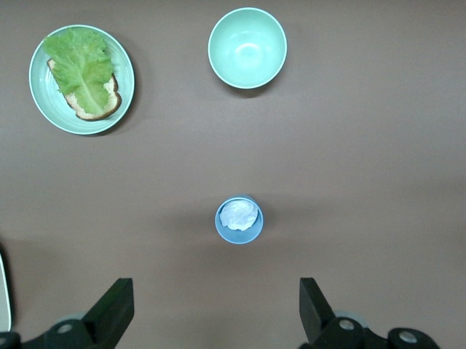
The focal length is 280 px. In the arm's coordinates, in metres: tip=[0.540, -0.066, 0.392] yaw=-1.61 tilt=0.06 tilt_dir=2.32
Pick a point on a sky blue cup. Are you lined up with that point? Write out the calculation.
Sky blue cup: pixel (235, 236)
Spot straight below the gripper: (238, 182)
Error right in the picture ≈ -0.005 m
Error up in the picture ≈ -0.092 m
Picture right, in the arm's axes = (cos(yaw), sin(yaw)) = (cos(-1.61), sin(-1.61)) = (-0.039, -0.999)
Picture up, in the arm's axes = (-sin(yaw), cos(yaw)) = (0.999, -0.039)
Move = error right × picture right + error up × picture up = -0.005 × (-0.039, -0.999) + (-0.092) × (0.999, -0.039) = (-0.092, 0.009) m
Target = tip + move = (0.540, -0.066) + (-0.092, 0.009) = (0.448, -0.057) m
Distance to move = √((-0.092)² + 0.009²) = 0.092 m
Lined up (within 0.02 m)? 0.092 ≥ 0.02, so no
